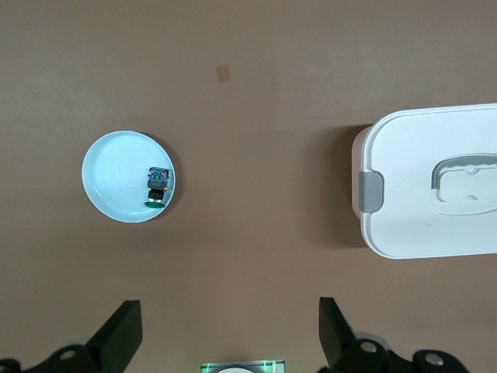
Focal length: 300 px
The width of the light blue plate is 18.8 cm.
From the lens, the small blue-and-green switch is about 58.7 cm away.
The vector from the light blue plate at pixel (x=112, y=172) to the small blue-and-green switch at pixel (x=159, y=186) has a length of 10.9 cm.
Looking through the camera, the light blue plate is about 61.0 cm away.
